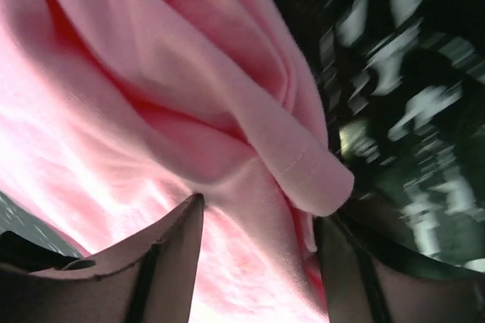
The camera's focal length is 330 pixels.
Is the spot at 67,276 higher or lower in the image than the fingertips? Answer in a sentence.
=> The spot at 67,276 is lower in the image.
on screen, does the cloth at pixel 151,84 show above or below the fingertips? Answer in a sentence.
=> In the camera image, the cloth at pixel 151,84 is above the fingertips.
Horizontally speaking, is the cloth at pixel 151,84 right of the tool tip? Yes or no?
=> No.
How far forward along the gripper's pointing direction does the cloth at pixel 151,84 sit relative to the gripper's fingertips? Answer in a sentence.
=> The axial distance from the jaws to the cloth at pixel 151,84 is 1.5 cm.
